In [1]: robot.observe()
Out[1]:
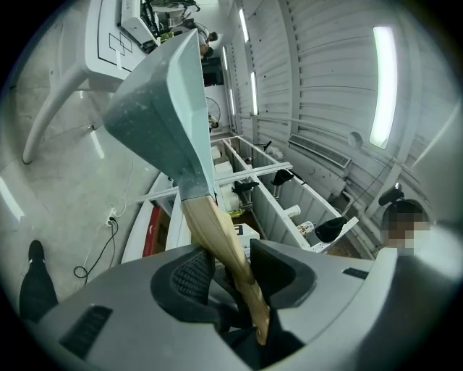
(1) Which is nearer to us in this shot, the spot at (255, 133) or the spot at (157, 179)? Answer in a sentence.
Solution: The nearer one is the spot at (157, 179).
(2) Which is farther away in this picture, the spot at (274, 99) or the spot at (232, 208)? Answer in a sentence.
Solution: The spot at (274, 99) is further.
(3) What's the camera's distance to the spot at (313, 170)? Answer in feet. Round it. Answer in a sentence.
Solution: The camera is 5 ft from the spot at (313, 170).
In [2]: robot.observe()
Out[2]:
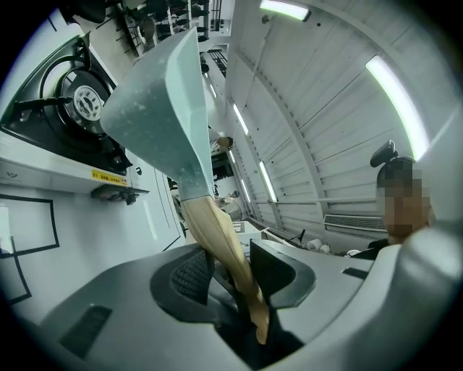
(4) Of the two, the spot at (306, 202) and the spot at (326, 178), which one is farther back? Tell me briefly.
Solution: The spot at (306, 202), I'd say.
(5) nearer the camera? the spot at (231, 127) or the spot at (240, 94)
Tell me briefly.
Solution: The spot at (240, 94), by the look of it.
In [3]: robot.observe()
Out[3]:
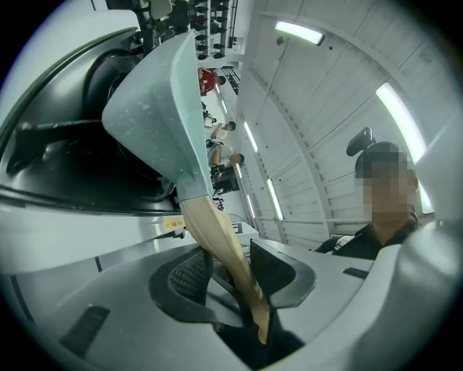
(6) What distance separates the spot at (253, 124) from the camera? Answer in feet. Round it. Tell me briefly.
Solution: About 12 ft from the camera.
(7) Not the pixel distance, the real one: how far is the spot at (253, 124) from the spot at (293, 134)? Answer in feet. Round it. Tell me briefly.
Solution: Estimated: 7 ft.
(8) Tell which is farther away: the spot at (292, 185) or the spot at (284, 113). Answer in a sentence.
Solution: I think the spot at (292, 185).
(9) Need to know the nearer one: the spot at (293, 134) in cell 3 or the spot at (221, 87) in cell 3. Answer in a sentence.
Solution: The spot at (293, 134) in cell 3 is nearer the lens.
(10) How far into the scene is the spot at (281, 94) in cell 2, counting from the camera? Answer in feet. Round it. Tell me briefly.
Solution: Roughly 6 ft.
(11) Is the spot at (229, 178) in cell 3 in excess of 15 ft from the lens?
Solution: yes
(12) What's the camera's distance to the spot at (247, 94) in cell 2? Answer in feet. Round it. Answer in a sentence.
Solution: The camera is 9 ft from the spot at (247, 94) in cell 2.
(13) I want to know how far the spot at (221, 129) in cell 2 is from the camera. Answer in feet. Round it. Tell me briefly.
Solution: Roughly 14 ft.
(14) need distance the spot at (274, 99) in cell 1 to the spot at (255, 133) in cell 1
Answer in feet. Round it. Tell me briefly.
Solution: Looks like 5 ft.
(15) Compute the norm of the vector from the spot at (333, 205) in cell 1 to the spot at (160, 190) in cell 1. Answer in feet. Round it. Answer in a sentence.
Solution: I'd say 9 ft.
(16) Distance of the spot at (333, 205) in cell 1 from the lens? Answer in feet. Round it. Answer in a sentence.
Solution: The depth is 5 ft.
